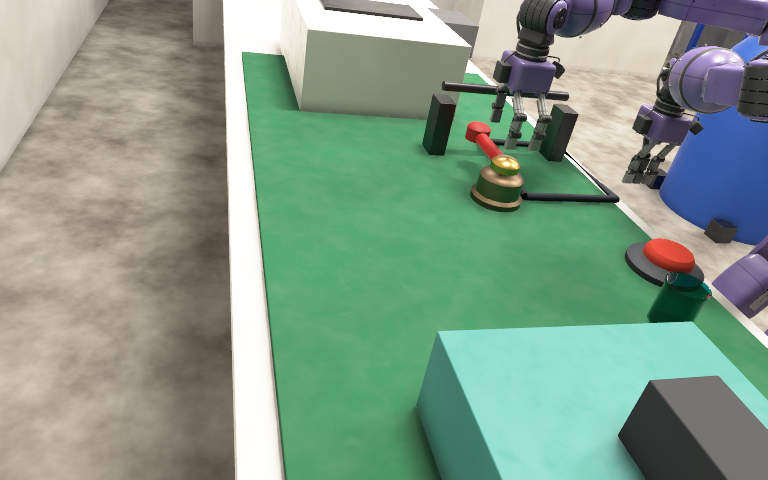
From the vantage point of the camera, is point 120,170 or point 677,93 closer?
point 677,93

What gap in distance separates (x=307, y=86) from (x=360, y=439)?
0.999 meters

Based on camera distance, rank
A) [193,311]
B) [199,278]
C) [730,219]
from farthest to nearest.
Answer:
[730,219]
[199,278]
[193,311]

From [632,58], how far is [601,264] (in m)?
5.647

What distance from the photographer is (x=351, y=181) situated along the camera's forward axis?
1.210 metres

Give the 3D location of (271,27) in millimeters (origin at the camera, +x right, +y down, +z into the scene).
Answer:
(-414, -782, 2152)

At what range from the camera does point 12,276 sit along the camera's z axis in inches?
81.67

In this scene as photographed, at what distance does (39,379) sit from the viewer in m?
1.729

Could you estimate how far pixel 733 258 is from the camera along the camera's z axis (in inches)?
121.25

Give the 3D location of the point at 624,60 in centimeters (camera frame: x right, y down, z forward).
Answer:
(245.3, -183.1, 596.2)

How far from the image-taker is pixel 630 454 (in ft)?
1.841

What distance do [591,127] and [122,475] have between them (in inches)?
158.04

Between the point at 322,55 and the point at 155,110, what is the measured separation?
237.2 cm

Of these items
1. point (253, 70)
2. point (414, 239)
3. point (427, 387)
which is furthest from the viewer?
point (253, 70)

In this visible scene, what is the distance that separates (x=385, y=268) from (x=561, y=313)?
29.5cm

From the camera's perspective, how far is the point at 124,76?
3800 millimetres

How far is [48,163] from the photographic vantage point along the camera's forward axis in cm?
275.0

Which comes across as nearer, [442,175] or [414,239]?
[414,239]

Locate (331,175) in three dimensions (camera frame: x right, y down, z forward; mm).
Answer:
(-109, -134, 1218)

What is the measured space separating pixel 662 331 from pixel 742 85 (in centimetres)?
47.8

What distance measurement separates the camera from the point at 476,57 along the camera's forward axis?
5.580 meters

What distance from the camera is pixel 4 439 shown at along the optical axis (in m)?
1.552

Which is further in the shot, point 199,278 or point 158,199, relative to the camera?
point 158,199
